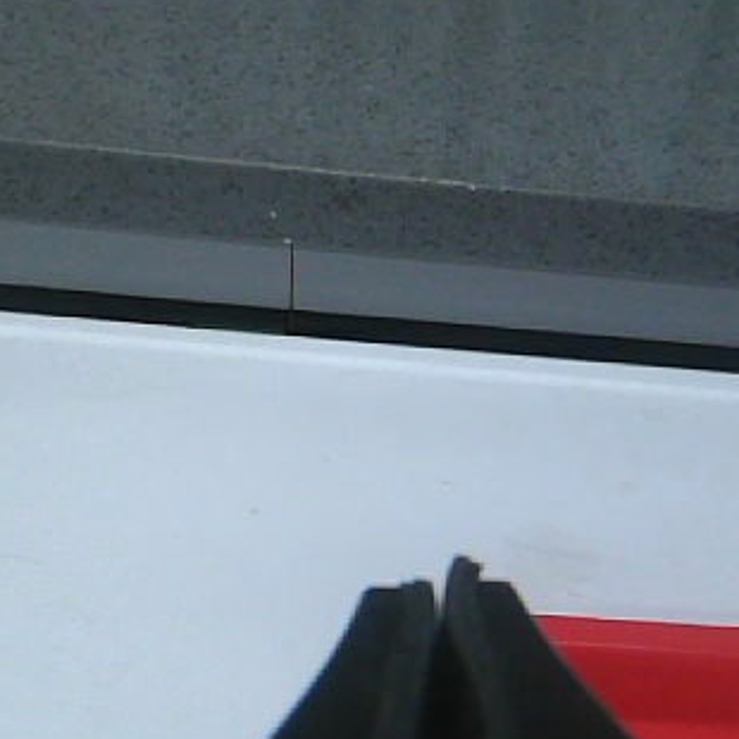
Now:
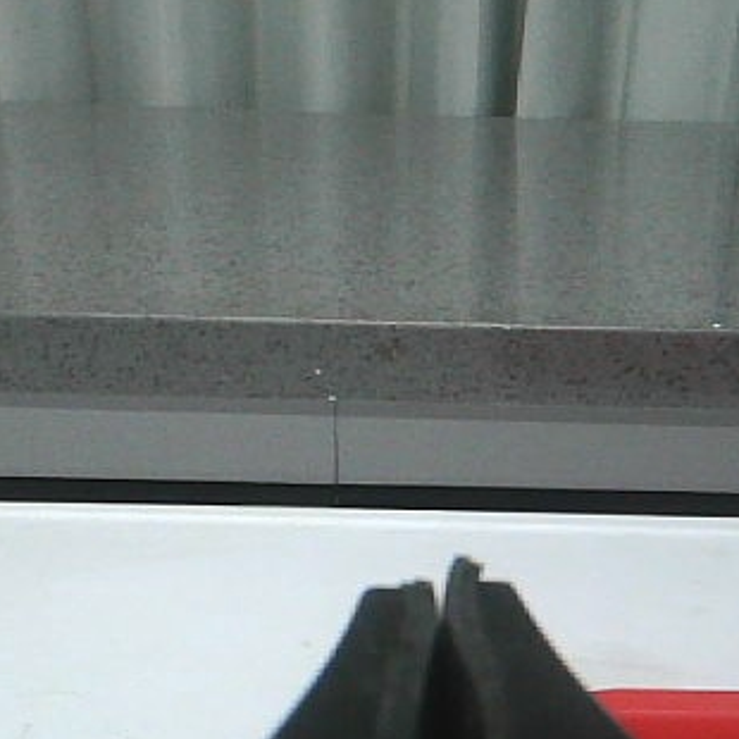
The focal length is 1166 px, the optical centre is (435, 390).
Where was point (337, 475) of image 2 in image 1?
[289, 302]
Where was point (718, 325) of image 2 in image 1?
[689, 193]
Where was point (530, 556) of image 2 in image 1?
[475, 411]
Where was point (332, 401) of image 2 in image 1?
[287, 243]
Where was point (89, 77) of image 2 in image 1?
out of view
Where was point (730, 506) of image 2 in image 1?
[676, 356]
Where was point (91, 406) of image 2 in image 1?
[38, 227]
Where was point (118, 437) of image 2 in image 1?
[67, 256]
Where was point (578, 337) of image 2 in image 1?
[543, 201]
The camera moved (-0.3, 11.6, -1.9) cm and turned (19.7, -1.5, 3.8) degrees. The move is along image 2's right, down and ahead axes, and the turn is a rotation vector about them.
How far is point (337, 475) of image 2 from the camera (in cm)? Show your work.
Match in image 1: (289, 302)
Lens distortion: small
Corrected for the turn = (289, 302) rotated by (-19.7, 1.5, -3.8) degrees = (324, 720)
Shift in y = 720 - 475 = 245 px
Pixels from centre = 720 - 390 = 330 px
Depth = (focal length * move down - pixels from centre * move ahead) / shift = (1166 * 11.6 - 330 * (-1.9)) / 245 = (13525.6 - (-627)) / 245 = 14152.6 / 245 = 57.8 cm
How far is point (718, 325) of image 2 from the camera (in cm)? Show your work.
Match in image 1: (689, 193)
Lens distortion: small
Corrected for the turn = (689, 193) rotated by (-19.7, 1.5, -3.8) degrees = (721, 580)
Shift in y = 580 - 325 = 255 px
Pixels from centre = 580 - 390 = 190 px
Depth = (focal length * move down - pixels from centre * move ahead) / shift = (1166 * 11.6 - 190 * (-1.9)) / 255 = (13525.6 - (-361)) / 255 = 13886.6 / 255 = 54.5 cm
